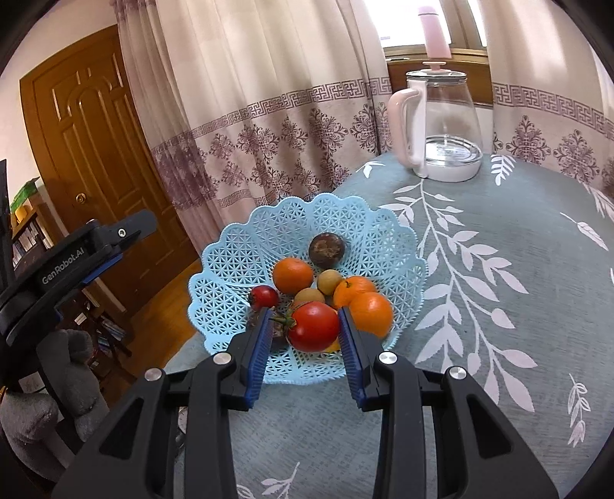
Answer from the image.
Distance of the point at (172, 430) from the lens?
Approx. 51 millimeters.
what is distance of the point at (163, 102) to the camera
Approx. 950 millimeters.
camera to the point at (322, 241) longer than camera to the point at (160, 91)? Return a boolean.
False
What's the depth to the point at (158, 358)?
Approx. 1100 millimeters.
How far from the camera would you say the point at (304, 134) is?
Approx. 656 millimeters.
Camera distance of the point at (380, 394)?
Approx. 62 millimeters.
What is the distance between the point at (380, 394) and the point at (160, 91), measured point to point?
Approx. 1517 millimeters.
